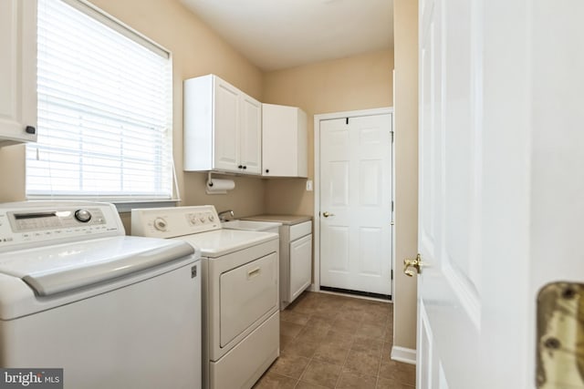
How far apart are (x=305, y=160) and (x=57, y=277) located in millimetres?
2665

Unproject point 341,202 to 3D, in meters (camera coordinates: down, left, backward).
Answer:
(0.10, -0.59, -3.17)

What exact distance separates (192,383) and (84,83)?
68.9 inches

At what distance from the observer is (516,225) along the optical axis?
23cm

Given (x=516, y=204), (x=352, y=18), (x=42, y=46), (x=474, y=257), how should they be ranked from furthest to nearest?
(x=352, y=18), (x=42, y=46), (x=474, y=257), (x=516, y=204)

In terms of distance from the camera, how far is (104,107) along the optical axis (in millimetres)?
1697

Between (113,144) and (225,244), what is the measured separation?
3.43ft

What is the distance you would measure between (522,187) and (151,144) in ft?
7.30

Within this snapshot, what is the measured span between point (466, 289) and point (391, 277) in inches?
109

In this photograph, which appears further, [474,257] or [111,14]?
[111,14]

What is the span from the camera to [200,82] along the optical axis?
7.12ft

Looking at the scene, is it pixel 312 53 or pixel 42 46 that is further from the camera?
pixel 312 53

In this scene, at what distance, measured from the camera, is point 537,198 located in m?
0.20

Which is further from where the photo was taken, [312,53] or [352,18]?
[312,53]

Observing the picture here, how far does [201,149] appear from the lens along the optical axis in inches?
85.4

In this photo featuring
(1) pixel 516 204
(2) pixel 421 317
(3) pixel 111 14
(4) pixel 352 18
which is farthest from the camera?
(4) pixel 352 18

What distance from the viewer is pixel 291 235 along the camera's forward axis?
2.72m

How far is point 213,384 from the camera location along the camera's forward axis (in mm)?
1336

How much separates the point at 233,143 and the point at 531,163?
7.68ft

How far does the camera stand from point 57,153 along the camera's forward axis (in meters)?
1.48

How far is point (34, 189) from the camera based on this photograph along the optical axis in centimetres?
139

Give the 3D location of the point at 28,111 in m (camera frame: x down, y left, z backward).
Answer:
(-0.33, 1.04, -1.05)

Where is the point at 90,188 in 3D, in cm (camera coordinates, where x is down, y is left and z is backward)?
(-4, 123, -162)
